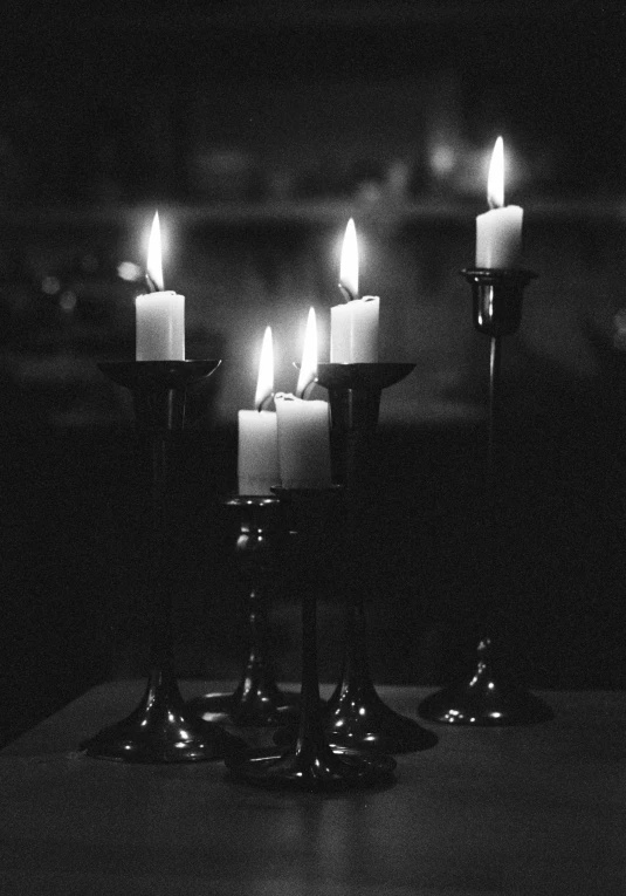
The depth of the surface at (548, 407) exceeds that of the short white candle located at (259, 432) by 0.174 m.
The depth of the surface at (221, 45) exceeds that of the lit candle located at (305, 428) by 0.316 m.
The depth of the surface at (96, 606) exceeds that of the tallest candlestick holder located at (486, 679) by 0.158 m.
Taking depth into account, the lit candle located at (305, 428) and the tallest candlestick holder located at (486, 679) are 0.234 m apart.
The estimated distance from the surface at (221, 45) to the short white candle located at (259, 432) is 0.293 m.
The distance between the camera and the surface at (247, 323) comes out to 1.138 m.
